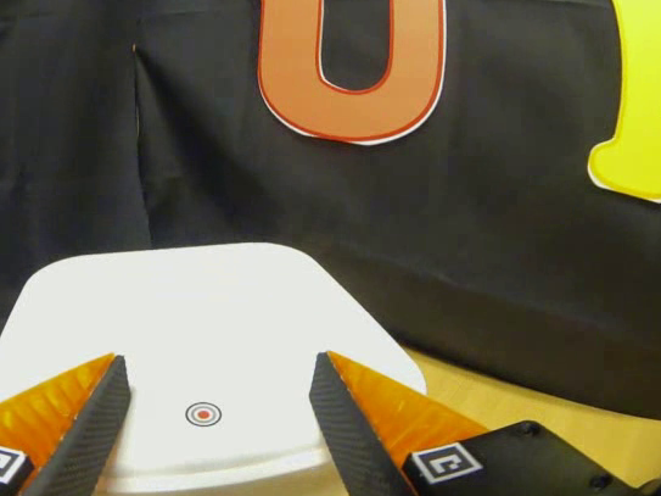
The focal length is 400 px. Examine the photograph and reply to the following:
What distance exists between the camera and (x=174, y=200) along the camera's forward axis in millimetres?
676

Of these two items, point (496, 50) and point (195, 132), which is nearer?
point (496, 50)

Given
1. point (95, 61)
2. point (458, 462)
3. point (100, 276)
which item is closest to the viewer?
point (458, 462)

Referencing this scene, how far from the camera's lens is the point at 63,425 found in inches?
3.26

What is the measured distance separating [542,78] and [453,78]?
0.335 feet

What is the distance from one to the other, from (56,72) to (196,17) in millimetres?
285

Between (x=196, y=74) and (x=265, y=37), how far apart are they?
0.150m

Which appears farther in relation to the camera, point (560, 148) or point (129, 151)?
point (129, 151)

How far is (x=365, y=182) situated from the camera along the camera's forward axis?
474 mm

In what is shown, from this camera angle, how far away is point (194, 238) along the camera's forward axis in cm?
68.6

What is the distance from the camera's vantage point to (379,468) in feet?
0.278

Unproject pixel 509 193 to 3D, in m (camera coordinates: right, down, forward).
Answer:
(0.198, -0.061, 0.389)

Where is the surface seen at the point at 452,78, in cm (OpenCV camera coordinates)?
(14.3, -19.9, 37.5)

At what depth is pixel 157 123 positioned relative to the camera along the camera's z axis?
61.5cm

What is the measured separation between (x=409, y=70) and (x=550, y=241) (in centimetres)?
26.3

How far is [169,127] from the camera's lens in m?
0.611

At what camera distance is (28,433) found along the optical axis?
7.2 cm

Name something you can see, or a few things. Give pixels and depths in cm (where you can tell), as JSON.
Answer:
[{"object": "white garbage bin", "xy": [199, 340]}, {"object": "small red-and-white ring", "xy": [202, 414]}, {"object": "wooden desktop", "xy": [526, 406], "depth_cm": 46.9}]
